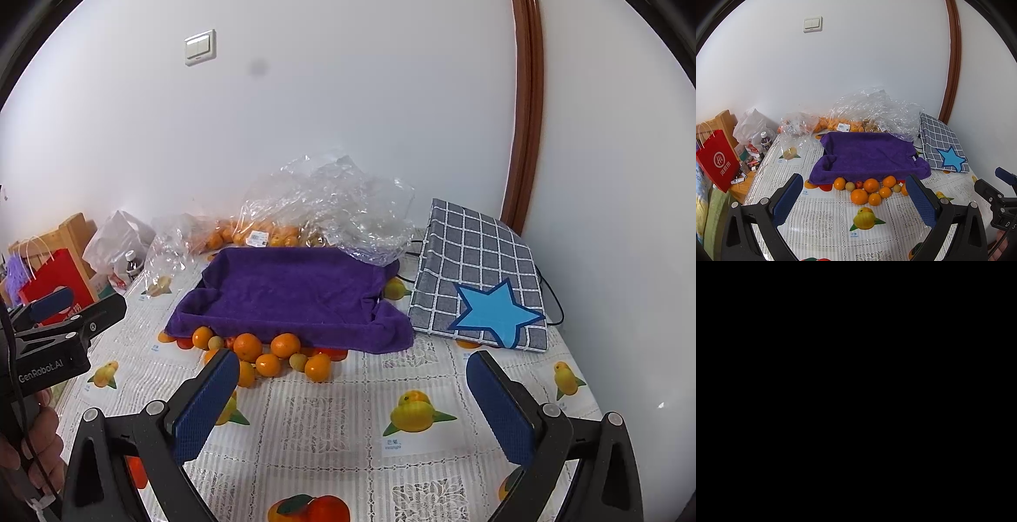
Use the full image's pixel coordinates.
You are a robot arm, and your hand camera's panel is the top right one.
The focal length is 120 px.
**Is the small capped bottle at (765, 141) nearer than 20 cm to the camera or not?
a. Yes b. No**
b.

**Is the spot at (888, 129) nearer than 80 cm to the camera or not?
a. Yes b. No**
a.

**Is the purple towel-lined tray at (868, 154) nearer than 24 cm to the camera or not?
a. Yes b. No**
b.

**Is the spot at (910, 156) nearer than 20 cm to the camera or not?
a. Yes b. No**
b.

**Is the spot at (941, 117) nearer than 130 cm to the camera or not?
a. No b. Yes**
b.

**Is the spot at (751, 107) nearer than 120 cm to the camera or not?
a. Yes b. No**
a.

